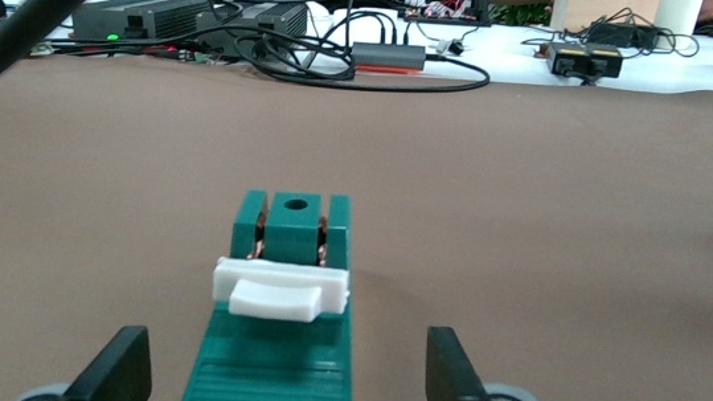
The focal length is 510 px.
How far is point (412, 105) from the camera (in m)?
0.50
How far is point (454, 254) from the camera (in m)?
0.25
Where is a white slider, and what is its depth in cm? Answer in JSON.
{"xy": [266, 290], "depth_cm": 13.9}
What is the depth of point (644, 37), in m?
0.97
